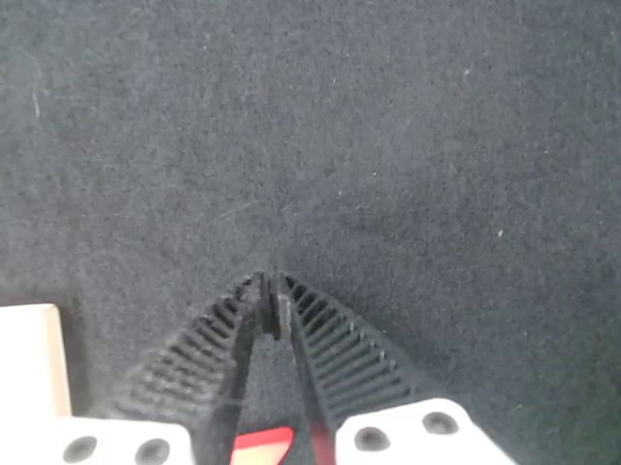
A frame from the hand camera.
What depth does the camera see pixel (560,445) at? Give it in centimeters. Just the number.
13

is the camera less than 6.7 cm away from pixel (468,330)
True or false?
False

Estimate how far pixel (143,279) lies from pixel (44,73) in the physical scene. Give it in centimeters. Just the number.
7

